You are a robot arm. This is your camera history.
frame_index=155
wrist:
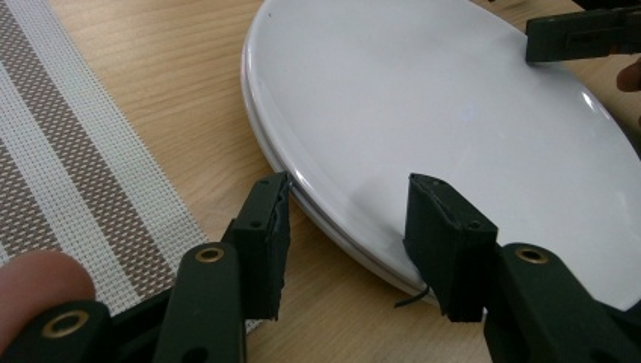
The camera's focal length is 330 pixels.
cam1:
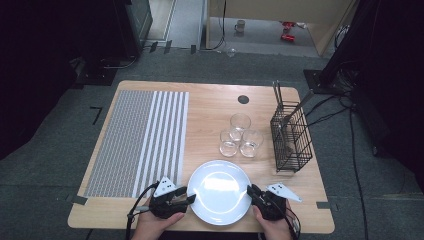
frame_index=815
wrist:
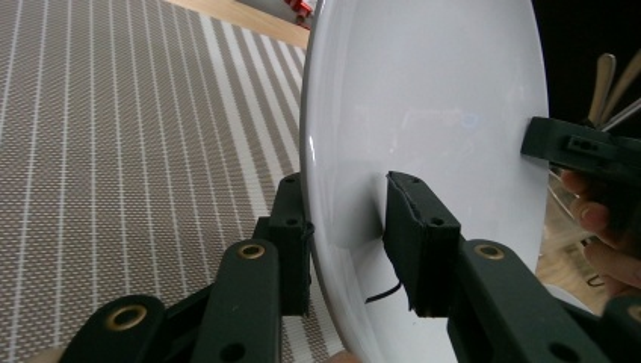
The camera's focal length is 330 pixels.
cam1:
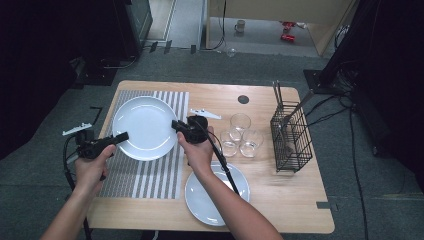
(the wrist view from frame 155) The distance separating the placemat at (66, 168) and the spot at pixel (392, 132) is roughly 13.5 cm.
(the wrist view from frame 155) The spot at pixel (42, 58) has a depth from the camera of 13.3 cm.
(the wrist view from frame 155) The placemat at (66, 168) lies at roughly 11.3 cm from the camera.
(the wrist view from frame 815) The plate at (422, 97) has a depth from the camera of 15.3 cm.
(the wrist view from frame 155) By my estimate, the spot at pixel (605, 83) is 28.0 cm from the camera.
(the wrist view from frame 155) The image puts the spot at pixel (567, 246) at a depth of 14.9 cm.
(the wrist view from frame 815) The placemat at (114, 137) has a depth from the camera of 19.5 cm.
